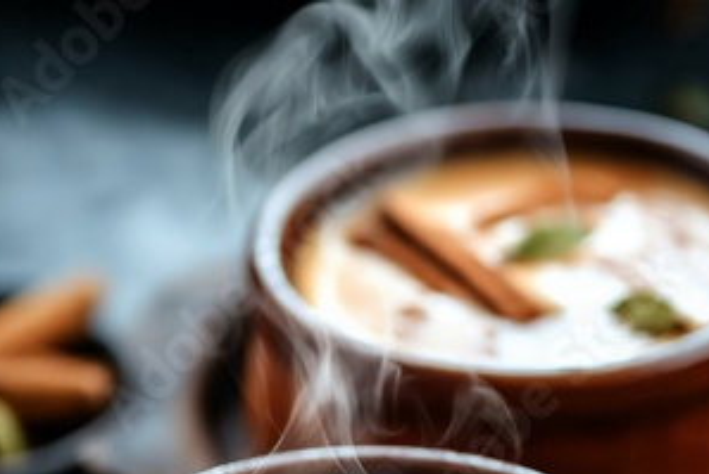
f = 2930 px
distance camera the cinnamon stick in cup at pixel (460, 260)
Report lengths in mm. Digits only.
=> 559
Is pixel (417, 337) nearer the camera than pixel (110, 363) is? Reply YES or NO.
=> YES
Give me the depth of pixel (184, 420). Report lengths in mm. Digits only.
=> 608
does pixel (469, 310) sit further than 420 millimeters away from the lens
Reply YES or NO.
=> YES
